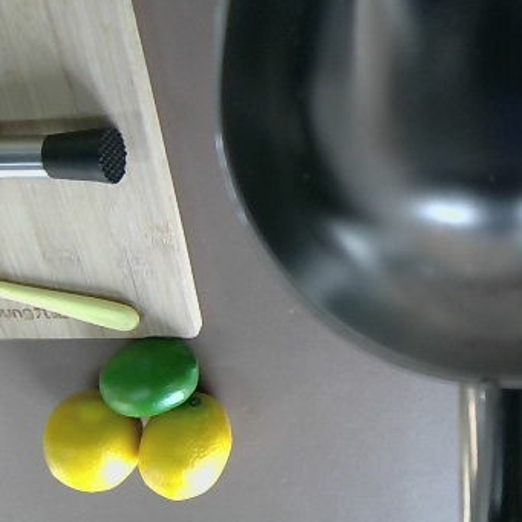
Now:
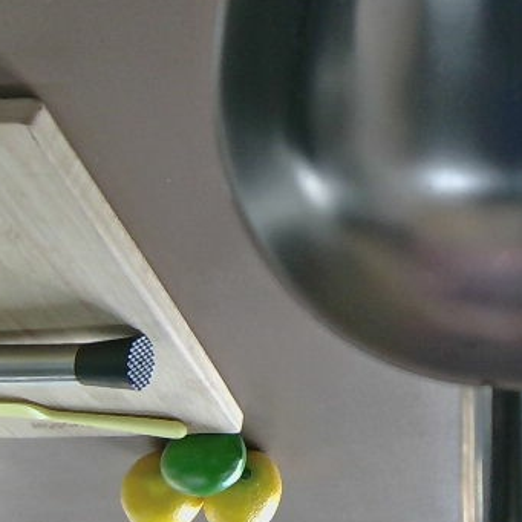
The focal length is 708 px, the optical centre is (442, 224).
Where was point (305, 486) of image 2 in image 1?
[255, 481]
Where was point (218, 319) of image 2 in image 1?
[197, 140]
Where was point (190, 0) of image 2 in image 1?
out of view
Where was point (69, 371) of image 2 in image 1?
[34, 157]
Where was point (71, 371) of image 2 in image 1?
[36, 157]
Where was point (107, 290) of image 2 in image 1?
[96, 53]
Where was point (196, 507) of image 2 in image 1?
[131, 462]
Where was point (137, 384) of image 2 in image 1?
[107, 176]
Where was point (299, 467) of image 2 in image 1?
[252, 440]
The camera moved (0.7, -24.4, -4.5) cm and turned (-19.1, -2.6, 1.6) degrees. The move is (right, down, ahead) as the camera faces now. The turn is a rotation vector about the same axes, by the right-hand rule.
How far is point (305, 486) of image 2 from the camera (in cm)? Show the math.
Same point in image 1: (255, 481)
Lens distortion: small
Without the rotation = (255, 481) rotated by (19.1, 2.6, -1.6) degrees = (303, 237)
Shift in y = 237 - 486 = -249 px
Pixels from centre = 237 - 224 = 13 px
Depth = (focal length · move down - pixels from centre · move ahead) / shift = (708 · (-24.4) - 13 · (-4.5)) / (-249) = (-17275.2 - (-58.5)) / (-249) = -17216.7 / (-249) = 69.1 cm
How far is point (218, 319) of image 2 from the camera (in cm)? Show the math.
Same point in image 1: (197, 140)
Lens distortion: small
Without the rotation = (197, 140) rotated by (19.1, 2.6, -1.6) degrees = (204, -108)
Shift in y = -108 - 319 = -427 px
Pixels from centre = -108 - 224 = -332 px
Depth = (focal length · move down - pixels from centre · move ahead) / shift = (708 · (-24.4) - (-332) · (-4.5)) / (-427) = (-17275.2 - 1494) / (-427) = -18769.2 / (-427) = 44.0 cm
